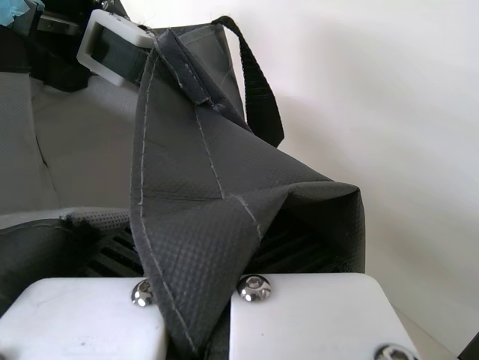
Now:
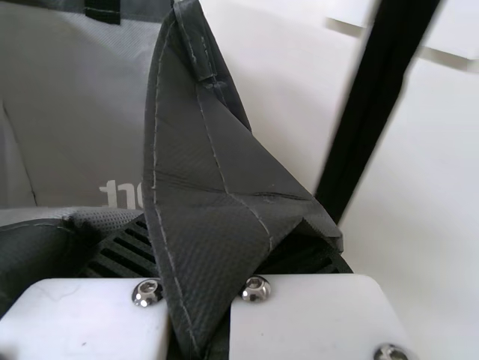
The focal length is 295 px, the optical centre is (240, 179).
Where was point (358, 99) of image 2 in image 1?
out of view
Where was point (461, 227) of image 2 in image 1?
out of view
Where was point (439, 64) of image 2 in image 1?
out of view
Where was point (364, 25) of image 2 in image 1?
out of view
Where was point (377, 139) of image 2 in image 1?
out of view
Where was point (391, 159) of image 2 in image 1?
out of view
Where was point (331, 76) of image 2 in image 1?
out of view
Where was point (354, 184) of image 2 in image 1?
out of view
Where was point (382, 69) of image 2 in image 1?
out of view
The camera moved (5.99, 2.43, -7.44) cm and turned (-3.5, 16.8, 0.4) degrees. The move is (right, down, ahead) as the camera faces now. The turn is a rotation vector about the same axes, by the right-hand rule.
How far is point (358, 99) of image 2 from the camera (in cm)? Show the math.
Same point in image 1: out of view, so can't triangulate
Depth by eye ≈ 23.6 cm
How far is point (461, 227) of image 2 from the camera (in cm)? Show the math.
Same point in image 1: out of view, so can't triangulate
Depth by eye ≈ 23.5 cm
